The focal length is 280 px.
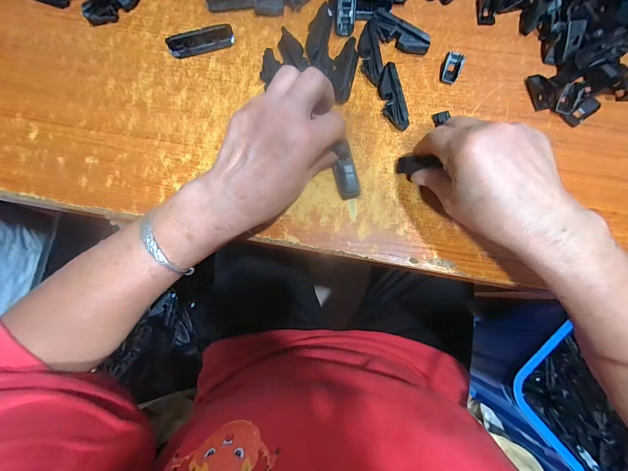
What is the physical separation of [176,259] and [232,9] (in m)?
0.321

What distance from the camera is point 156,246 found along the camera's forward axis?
210 mm

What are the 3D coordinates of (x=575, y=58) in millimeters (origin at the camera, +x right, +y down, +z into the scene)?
(286, -194, 303)

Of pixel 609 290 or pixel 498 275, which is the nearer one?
pixel 609 290

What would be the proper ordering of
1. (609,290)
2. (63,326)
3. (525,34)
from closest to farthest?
1. (609,290)
2. (63,326)
3. (525,34)

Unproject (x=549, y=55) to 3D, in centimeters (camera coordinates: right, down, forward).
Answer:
(27.2, -20.8, 31.9)

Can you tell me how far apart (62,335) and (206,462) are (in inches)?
5.36

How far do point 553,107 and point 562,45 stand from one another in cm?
7.4

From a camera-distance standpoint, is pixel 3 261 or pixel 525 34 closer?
pixel 525 34

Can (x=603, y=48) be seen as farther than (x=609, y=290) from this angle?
Yes

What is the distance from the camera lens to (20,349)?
0.635ft

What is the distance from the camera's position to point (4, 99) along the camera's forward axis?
315 millimetres

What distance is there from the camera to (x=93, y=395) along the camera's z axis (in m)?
0.207

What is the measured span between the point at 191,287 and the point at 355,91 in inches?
20.58

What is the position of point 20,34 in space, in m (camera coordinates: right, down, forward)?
(-0.357, -0.244, 0.336)

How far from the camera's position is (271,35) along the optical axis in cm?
33.3

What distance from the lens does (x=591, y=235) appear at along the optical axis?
17.9 centimetres

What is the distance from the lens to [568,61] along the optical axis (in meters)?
0.307

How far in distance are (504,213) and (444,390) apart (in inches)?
12.31

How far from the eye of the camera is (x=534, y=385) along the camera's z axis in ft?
2.221

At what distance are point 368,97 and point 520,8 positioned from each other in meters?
0.224

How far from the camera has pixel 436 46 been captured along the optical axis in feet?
1.075

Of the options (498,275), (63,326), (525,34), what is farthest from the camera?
(525,34)
